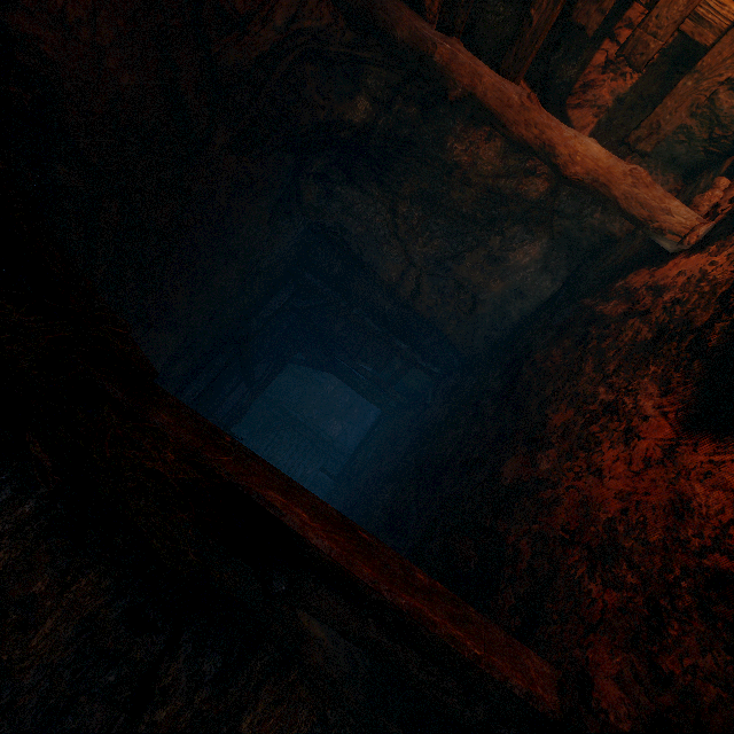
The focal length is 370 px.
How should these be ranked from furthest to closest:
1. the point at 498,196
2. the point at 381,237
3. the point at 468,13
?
1. the point at 381,237
2. the point at 498,196
3. the point at 468,13

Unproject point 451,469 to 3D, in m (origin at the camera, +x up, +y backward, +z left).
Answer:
(-1.39, -4.96, -1.14)

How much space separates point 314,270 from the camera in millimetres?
8656

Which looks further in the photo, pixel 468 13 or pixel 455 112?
pixel 455 112

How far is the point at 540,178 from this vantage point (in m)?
4.55

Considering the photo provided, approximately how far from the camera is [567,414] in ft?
11.0

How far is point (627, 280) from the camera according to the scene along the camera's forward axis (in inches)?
155

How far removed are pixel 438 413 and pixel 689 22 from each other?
6062 mm

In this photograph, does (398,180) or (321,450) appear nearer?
(398,180)

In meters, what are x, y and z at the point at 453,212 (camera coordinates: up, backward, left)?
(2.39, -5.68, -1.34)

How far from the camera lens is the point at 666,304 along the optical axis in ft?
10.4

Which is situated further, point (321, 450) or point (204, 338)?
point (321, 450)

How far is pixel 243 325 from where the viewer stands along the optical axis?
26.9ft

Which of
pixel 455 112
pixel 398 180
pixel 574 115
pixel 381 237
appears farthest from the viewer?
pixel 381 237

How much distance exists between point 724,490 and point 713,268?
2120 millimetres

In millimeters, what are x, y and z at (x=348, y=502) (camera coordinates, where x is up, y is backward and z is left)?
(-3417, -9227, 476)

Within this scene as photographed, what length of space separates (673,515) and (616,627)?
625 millimetres

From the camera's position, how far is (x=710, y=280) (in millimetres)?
2877

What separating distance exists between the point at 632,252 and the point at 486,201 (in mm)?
1960

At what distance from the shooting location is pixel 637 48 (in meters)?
2.87

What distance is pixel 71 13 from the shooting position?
92.6 inches

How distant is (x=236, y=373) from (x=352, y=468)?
16.0 feet

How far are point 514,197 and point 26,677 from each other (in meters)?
6.02
